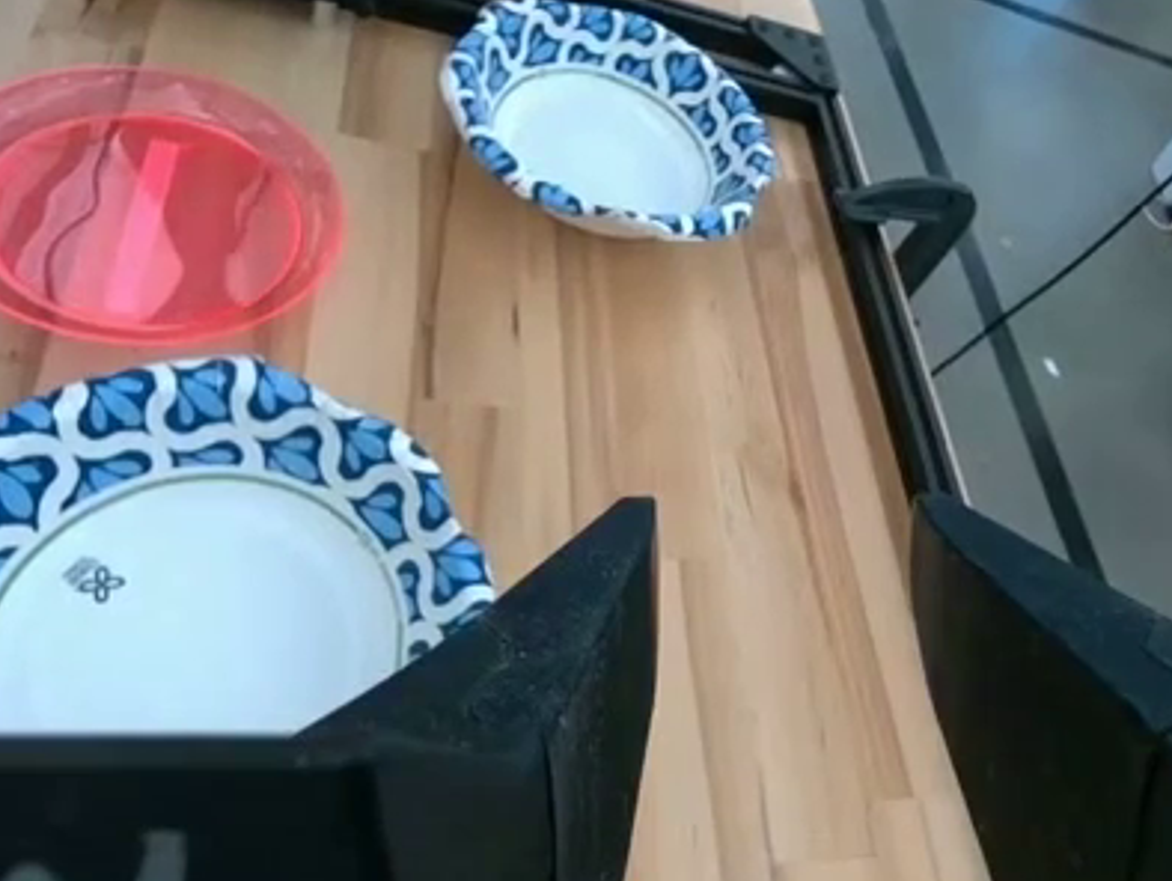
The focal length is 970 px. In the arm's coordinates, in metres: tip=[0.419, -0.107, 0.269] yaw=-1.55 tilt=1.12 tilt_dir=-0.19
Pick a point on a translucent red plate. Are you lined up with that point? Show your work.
Translucent red plate: at (126, 191)
Spot straight below the gripper: below the picture
Error right in the picture: about -0.175 m
Error up in the picture: about 0.273 m
Picture right, in the arm's axes = (cos(yaw), sin(yaw)) = (cos(-1.55), sin(-1.55)) = (0.021, -1.000)
Picture up, in the arm's axes = (-sin(yaw), cos(yaw)) = (1.000, 0.021)
Move = error right * picture right + error up * picture up = -0.175 * (0.021, -1.000) + 0.273 * (1.000, 0.021) = (0.269, 0.181) m
New position = tip + move = (0.419, -0.107) + (0.269, 0.181) = (0.688, 0.074) m
Distance to move = sqrt(0.269^2 + 0.181^2) = 0.324 m
Lined up (within 0.02 m)? 0.324 >= 0.02, so no
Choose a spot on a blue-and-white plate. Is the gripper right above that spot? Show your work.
Blue-and-white plate: at (171, 558)
Spot straight below the gripper: below the picture
Error right in the picture: about -0.104 m
Error up in the picture: about 0.114 m
Picture right, in the arm's axes = (cos(yaw), sin(yaw)) = (cos(-1.55), sin(-1.55)) = (0.021, -1.000)
Picture up, in the arm's axes = (-sin(yaw), cos(yaw)) = (1.000, 0.021)
Move = error right * picture right + error up * picture up = -0.104 * (0.021, -1.000) + 0.114 * (1.000, 0.021) = (0.112, 0.106) m
New position = tip + move = (0.419, -0.107) + (0.112, 0.106) = (0.531, -0.001) m
Distance to move = sqrt(0.112^2 + 0.106^2) = 0.154 m
Lined up (within 0.02 m)? 0.154 >= 0.02, so no
